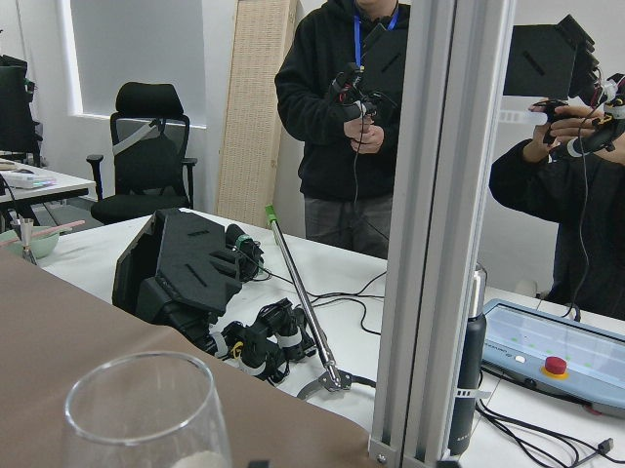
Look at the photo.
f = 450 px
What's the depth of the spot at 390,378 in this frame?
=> I'd say 0.383 m.
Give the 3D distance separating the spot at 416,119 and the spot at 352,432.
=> Straight line: 0.309 m.
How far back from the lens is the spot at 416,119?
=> Close to 0.317 m.
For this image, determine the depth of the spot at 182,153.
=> Roughly 3.047 m from the viewpoint.
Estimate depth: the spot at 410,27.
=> I'd say 0.303 m.
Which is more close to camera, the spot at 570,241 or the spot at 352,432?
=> Going with the spot at 352,432.
